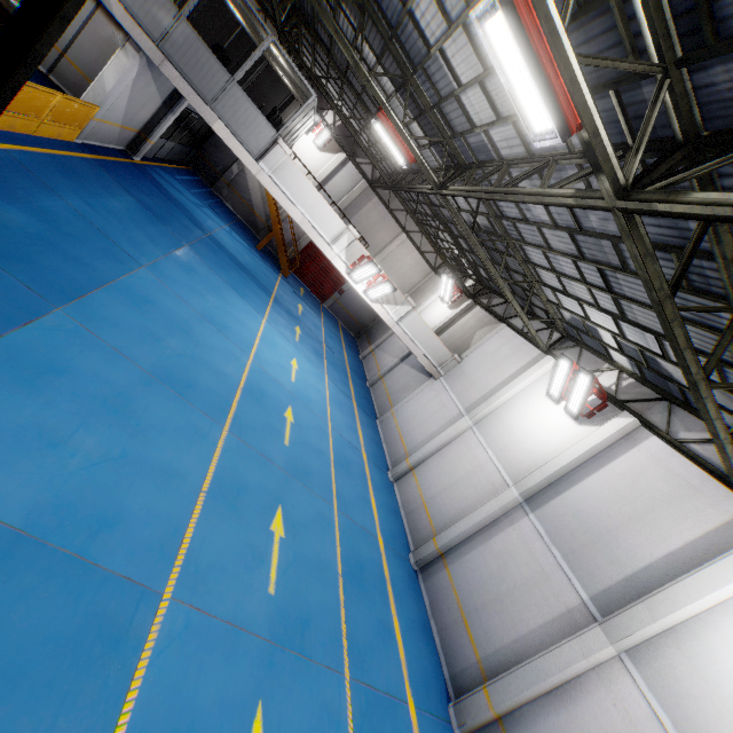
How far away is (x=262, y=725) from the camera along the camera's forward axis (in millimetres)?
5137

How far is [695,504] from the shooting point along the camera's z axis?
8.30 m

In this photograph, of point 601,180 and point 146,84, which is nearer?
point 601,180

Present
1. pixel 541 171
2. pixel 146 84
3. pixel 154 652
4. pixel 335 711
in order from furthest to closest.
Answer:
1. pixel 146 84
2. pixel 541 171
3. pixel 335 711
4. pixel 154 652

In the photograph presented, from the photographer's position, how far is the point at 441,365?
17859 mm

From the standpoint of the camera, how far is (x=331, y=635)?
23.7 ft

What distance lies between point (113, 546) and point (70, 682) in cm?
152

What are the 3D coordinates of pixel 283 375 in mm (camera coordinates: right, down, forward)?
(-3078, 318, 13586)

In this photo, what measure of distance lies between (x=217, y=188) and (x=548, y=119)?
24.4 m

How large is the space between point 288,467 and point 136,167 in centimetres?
1464

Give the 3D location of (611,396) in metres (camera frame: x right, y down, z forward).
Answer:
(7.61, 0.94, 11.41)

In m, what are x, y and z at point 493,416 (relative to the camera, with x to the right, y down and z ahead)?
(4.87, 1.92, 14.12)

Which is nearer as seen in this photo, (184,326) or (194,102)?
(184,326)

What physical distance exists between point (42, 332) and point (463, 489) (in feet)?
39.6

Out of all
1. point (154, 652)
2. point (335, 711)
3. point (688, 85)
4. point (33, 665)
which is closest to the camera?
point (33, 665)

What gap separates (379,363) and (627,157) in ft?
63.1

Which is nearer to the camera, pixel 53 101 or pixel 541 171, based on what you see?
pixel 541 171

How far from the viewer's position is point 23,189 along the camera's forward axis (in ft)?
28.2

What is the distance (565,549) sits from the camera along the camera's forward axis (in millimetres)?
9430

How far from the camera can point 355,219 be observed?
84.5 ft

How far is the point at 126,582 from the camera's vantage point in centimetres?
495

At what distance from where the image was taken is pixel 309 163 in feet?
78.3

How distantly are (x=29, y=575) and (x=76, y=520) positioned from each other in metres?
0.82
